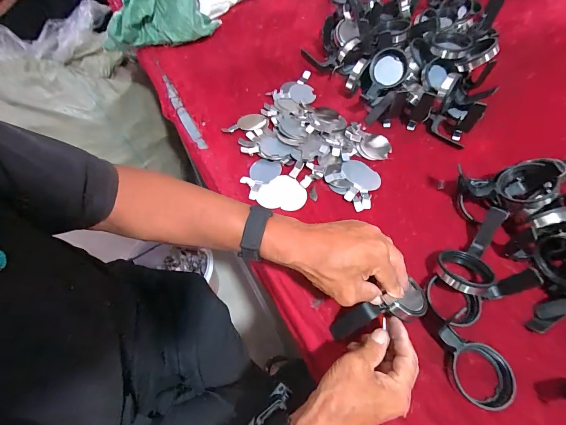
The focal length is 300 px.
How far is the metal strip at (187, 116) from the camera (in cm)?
61.3
